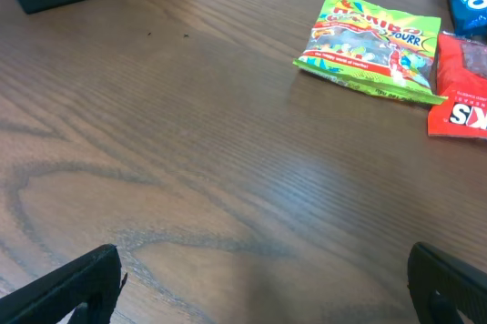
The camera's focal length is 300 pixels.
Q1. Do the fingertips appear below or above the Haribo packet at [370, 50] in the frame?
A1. below

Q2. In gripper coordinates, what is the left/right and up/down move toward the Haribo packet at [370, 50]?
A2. right: 4.3 inches, up: 1.9 inches

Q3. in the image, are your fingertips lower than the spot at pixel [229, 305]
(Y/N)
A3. N

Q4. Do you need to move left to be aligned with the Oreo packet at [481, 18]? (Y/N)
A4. N

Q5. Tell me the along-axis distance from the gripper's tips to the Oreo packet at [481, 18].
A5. 12.5 inches

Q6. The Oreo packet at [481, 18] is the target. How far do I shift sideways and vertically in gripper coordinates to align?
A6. right: 10.4 inches, up: 3.1 inches

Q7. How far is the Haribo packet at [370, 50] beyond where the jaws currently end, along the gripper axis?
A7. 9.5 inches

